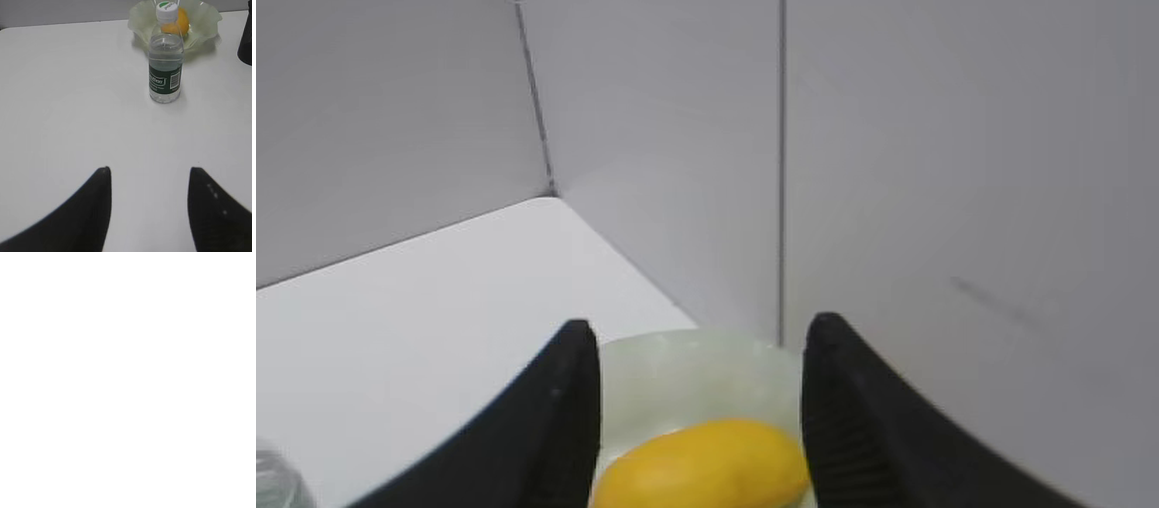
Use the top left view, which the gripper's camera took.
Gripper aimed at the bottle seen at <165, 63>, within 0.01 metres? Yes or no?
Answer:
no
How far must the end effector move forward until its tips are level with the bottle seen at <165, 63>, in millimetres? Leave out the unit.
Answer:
319
